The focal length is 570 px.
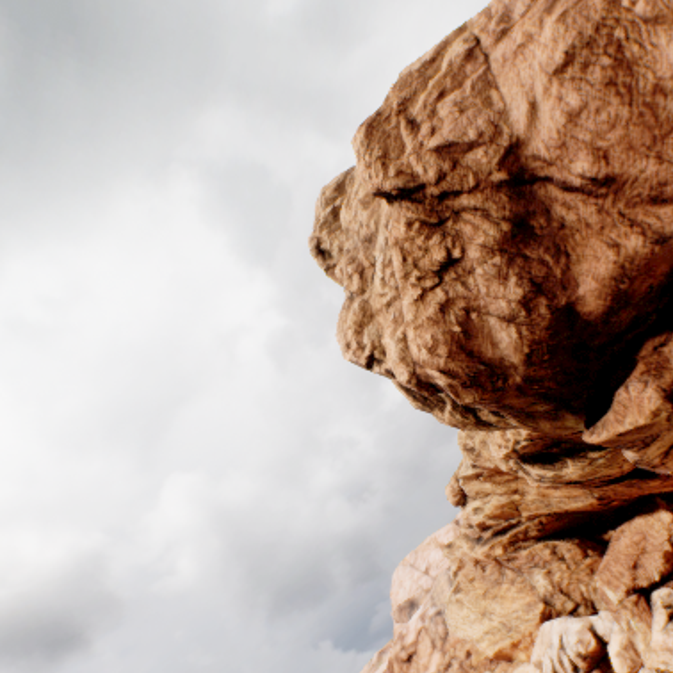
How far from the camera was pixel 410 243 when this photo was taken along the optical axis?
20.5m

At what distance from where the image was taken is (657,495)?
171 ft

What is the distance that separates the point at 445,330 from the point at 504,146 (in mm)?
5856

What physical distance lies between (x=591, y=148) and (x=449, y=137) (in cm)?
449

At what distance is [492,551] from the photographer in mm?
59927

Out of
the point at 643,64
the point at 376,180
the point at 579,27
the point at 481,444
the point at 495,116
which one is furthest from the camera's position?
the point at 481,444

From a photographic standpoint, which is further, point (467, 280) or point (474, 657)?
point (474, 657)

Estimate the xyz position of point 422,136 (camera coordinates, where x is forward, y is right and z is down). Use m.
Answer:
(19.87, 2.97, -6.40)

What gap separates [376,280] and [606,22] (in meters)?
11.2

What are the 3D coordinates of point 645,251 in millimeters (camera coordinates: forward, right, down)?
(16002, 8673, -2246)

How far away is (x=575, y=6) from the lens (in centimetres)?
1656

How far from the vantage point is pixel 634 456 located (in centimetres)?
2138

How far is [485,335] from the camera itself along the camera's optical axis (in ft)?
62.6

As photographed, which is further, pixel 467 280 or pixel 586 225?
pixel 467 280

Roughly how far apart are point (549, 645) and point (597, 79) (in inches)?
2198

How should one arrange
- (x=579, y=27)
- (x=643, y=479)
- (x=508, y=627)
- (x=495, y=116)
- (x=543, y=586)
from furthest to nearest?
(x=508, y=627)
(x=543, y=586)
(x=643, y=479)
(x=495, y=116)
(x=579, y=27)

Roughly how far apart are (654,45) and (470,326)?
8738 mm

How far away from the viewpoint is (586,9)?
16.2 meters

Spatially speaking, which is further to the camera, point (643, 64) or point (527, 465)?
point (527, 465)

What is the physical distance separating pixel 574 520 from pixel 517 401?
43.5m

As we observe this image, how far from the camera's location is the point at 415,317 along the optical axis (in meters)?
20.5

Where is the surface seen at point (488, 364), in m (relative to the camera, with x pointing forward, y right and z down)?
(19.24, 5.29, 1.04)

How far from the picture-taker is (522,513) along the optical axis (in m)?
56.9
